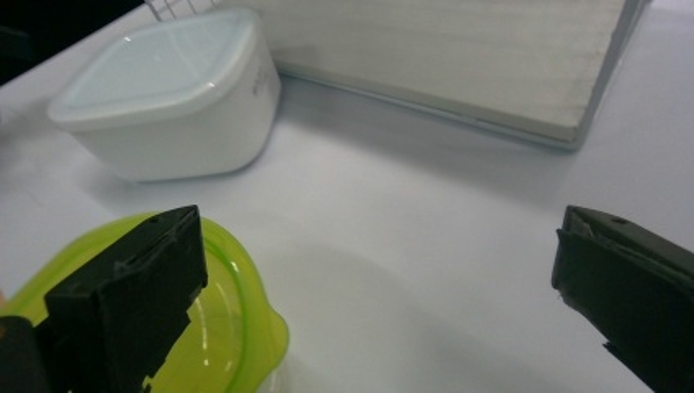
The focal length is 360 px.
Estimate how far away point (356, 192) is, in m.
0.204
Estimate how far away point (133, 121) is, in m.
0.193
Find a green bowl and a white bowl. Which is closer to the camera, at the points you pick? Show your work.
Green bowl: pixel (215, 326), depth ≈ 16.4 cm
White bowl: pixel (171, 94), depth ≈ 18.7 cm
Compare the depths: 16.4 < 18.7
Answer: green bowl
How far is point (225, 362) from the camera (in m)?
0.153
